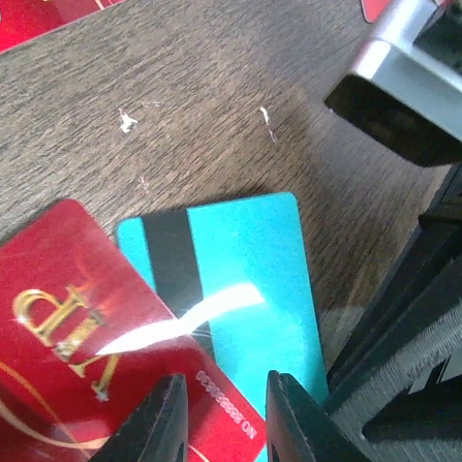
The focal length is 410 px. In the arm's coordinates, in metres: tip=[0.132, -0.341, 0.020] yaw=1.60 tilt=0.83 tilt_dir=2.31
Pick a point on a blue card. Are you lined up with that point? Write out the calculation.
Blue card: pixel (233, 255)
Going straight down, the gripper lands at: (200, 389)
Offset right in the picture ~ 0.011 m
Offset up in the picture ~ 0.035 m
Picture right, in the arm's axes = (cos(yaw), sin(yaw)) = (cos(1.60), sin(1.60)) = (-0.029, 1.000)
Picture up, in the arm's axes = (-sin(yaw), cos(yaw)) = (-1.000, -0.029)
Move = offset right * picture right + offset up * picture up = 0.011 * (-0.029, 1.000) + 0.035 * (-1.000, -0.029) = (-0.035, 0.010) m
New position = tip + move = (0.132, -0.341) + (-0.035, 0.010) = (0.097, -0.331) m
Length of the move = sqrt((-0.035)**2 + 0.010**2) = 0.036 m
Lined up (within 0.02 m)? 0.036 >= 0.02, so no
